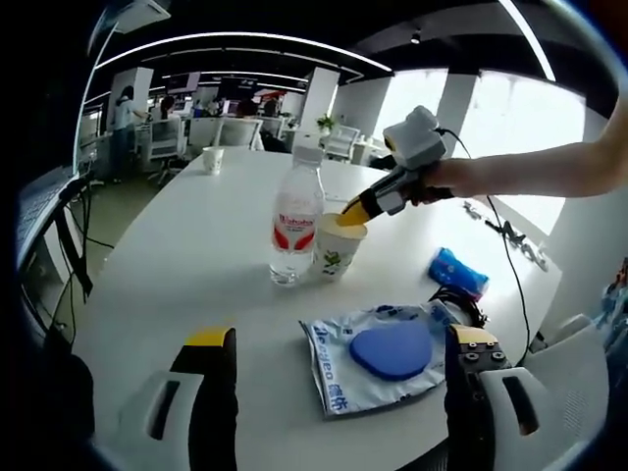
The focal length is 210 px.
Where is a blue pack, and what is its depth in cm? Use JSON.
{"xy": [447, 270], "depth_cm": 37.5}
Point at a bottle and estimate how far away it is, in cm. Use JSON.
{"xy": [299, 201], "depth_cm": 20.8}
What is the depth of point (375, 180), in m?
0.949
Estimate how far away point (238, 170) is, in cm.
63.7
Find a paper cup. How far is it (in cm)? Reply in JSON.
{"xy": [337, 242], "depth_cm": 25.9}
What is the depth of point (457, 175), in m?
0.224
